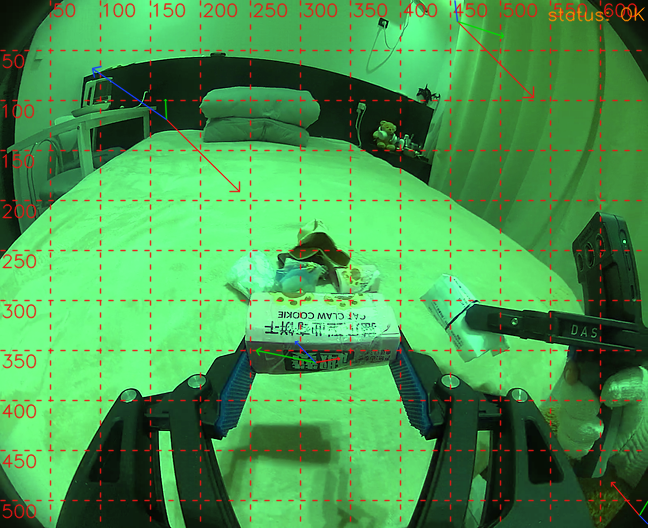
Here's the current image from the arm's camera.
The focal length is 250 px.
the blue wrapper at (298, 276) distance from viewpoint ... 27.6 centimetres
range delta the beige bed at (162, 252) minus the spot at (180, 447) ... 25.1 centimetres
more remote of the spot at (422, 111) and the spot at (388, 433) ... the spot at (422, 111)
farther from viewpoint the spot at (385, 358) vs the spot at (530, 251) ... the spot at (530, 251)
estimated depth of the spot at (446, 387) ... 7.0 centimetres
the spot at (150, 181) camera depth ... 52.0 centimetres
